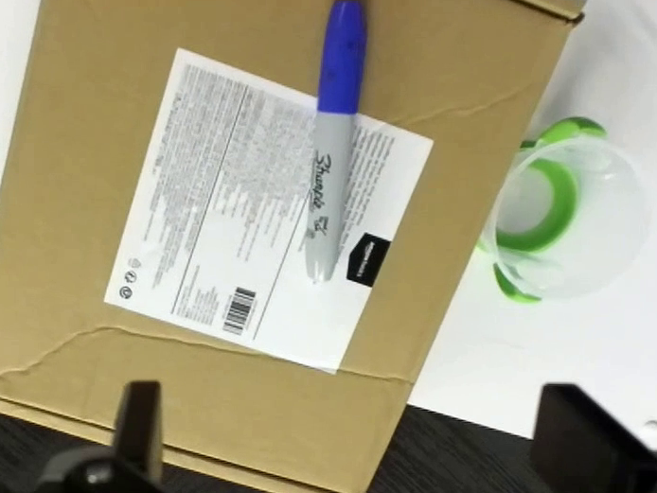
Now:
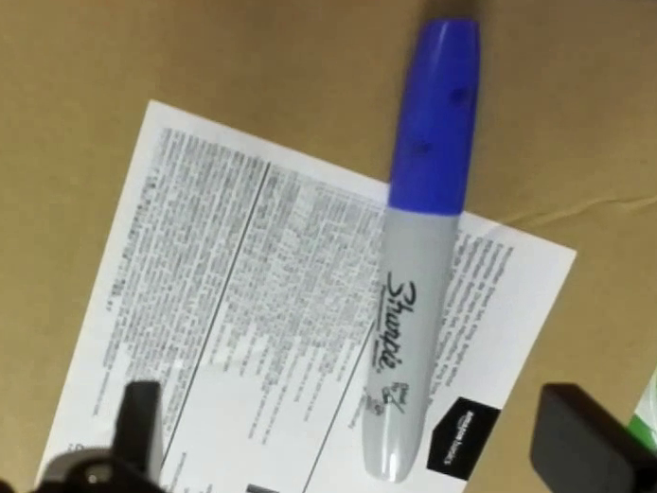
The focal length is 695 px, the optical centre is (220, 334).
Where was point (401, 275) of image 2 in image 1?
[322, 151]
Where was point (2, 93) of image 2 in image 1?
[94, 44]
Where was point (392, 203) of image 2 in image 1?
[318, 109]
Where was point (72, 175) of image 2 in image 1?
[133, 92]
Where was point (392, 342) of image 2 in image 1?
[319, 192]
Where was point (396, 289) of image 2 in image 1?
[320, 159]
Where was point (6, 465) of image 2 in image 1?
[91, 270]
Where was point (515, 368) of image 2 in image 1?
[398, 214]
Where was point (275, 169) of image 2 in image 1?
[251, 89]
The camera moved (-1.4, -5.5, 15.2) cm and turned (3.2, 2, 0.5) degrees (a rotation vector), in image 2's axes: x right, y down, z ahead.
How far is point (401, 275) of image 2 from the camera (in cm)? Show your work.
Match in image 1: (322, 151)
Lens distortion: small
Without the rotation = (322, 151) rotated by (-3.2, -2, -0.5) degrees = (295, 192)
Shift in x = 295 - 401 = -106 px
Pixels from centre = 295 - 220 = 75 px
Depth = (focal length * move right - pixels from centre * move ahead) / shift = (695 * (-1.4) - 75 * 15.2) / (-106) = (-973 - 1140) / (-106) = -2113 / (-106) = 19.9 cm
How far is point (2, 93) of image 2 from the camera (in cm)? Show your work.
Match in image 1: (94, 44)
Lens distortion: small
Without the rotation = (94, 44) rotated by (-3.2, -2, -0.5) degrees = (69, 88)
Shift in x = 69 - 2 = 67 px
Pixels from centre = 69 - 220 = -151 px
Depth = (focal length * move right - pixels from centre * move ahead) / shift = (695 * (-1.4) - (-151) * 15.2) / 67 = (-973 - (-2295.2)) / 67 = 1322.2 / 67 = 19.7 cm
